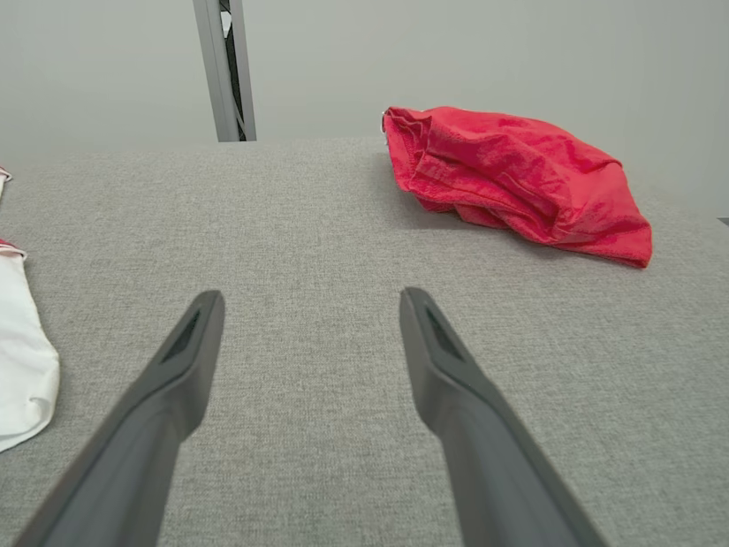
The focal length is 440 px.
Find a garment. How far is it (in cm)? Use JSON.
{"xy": [492, 165], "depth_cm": 25.8}
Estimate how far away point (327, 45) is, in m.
0.667
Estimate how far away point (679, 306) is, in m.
0.231
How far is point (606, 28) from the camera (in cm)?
65.0
